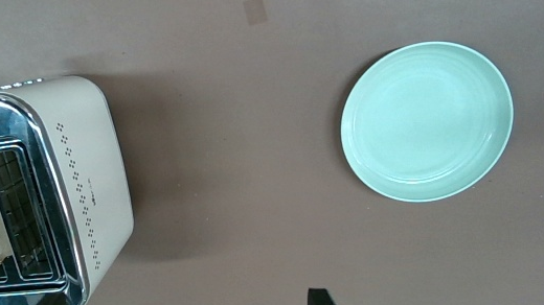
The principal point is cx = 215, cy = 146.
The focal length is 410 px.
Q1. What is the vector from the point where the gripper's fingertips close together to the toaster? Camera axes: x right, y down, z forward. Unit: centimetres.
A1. [-15.5, -6.9, 21.0]

